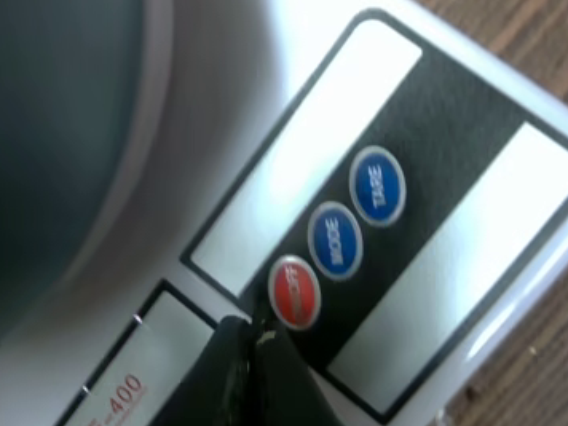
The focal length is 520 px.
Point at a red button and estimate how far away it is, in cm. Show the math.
Location: (294, 291)
Edges: (294, 256), (294, 331)
Apparent size = 331 − 256 = 75 px
Real size ≈ 1.6 cm
Depth = focal length × real size ÷ apparent size = 520 × 1.6 ÷ 75 = 11.1 cm
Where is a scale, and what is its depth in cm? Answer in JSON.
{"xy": [536, 176], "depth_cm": 10.0}
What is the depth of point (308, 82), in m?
0.109
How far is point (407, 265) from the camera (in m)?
0.105
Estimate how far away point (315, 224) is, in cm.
10.9
